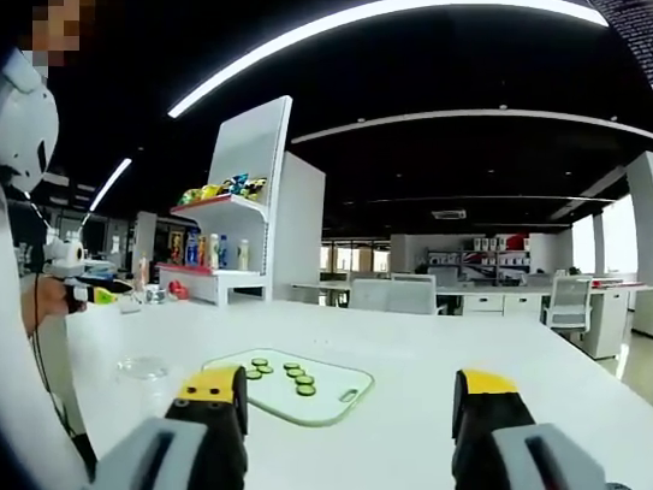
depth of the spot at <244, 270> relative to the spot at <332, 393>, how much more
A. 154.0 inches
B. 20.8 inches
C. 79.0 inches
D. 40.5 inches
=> D
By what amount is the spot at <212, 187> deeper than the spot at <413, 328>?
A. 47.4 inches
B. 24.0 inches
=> B
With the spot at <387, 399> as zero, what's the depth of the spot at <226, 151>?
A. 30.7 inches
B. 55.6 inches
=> B
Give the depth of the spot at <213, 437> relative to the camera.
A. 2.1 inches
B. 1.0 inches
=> A
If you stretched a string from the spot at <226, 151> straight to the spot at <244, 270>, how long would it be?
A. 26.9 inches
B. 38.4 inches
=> B
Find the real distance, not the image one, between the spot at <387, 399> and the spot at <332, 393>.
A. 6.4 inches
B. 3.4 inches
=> B
